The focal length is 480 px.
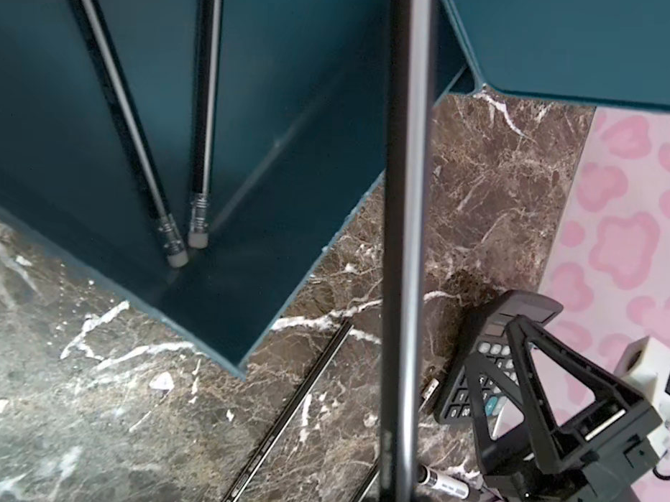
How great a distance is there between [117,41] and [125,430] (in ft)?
0.659

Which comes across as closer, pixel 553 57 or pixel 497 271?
pixel 553 57

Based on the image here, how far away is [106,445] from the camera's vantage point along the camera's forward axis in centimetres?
27.9

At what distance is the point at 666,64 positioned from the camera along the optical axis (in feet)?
0.351

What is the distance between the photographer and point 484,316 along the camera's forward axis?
43.3cm

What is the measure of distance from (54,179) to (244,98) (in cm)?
6.7

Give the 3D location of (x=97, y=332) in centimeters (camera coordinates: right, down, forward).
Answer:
(-11.7, 3.8, 26.0)

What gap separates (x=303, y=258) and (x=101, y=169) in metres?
0.073

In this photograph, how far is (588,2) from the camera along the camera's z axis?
0.363 ft

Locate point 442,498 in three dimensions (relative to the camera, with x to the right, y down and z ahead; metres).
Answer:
(0.118, 0.252, 0.515)

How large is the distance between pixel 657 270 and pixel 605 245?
0.217 ft

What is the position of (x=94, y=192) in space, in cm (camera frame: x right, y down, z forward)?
(-7.8, -1.8, 17.2)

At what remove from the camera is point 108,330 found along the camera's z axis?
26.3 centimetres

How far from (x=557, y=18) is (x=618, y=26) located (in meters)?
0.016

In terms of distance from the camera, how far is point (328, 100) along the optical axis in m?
0.201

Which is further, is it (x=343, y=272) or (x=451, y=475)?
(x=451, y=475)

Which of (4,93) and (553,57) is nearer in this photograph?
(553,57)

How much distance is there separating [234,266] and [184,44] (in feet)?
0.238

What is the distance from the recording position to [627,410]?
236 millimetres

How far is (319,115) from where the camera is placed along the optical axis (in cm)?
19.9

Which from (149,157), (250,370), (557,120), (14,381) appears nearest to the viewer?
(149,157)

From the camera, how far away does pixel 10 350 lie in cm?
24.1

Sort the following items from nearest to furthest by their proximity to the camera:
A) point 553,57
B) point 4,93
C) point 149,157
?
point 553,57, point 4,93, point 149,157
